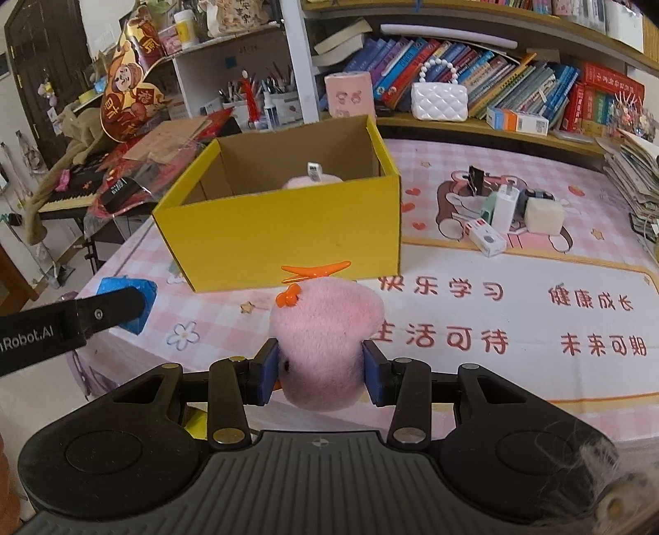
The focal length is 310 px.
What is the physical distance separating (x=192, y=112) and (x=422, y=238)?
2.703 feet

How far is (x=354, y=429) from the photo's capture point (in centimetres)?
22.0

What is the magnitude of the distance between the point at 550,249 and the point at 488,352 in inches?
7.77

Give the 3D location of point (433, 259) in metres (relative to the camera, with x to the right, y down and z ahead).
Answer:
(0.132, -0.016, 0.337)

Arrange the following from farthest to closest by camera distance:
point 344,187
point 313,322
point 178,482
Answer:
point 344,187 > point 313,322 > point 178,482

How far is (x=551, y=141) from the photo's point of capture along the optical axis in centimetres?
49.5

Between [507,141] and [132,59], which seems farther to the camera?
[132,59]

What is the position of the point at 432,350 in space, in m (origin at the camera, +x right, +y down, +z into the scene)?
(0.101, 0.068, 0.256)

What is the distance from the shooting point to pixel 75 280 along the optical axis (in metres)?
1.741

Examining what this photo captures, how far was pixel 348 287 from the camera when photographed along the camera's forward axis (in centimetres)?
14.5

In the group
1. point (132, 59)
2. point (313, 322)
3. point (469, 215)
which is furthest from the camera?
point (132, 59)

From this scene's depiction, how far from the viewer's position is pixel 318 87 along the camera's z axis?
629 millimetres

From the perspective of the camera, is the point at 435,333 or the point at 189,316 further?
the point at 189,316

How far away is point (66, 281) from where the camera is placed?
5.759ft

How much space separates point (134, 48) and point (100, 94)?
1.260 feet

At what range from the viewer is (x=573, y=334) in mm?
229

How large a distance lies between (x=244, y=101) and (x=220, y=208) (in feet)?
2.366

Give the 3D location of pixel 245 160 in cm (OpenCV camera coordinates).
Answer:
(-11.5, -17.7, 44.9)

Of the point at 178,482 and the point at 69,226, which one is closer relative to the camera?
the point at 178,482

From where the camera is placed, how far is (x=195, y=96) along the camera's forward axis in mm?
794

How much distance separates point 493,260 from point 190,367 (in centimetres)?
35.4

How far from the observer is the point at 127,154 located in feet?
2.412

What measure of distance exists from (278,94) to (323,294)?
0.838 metres
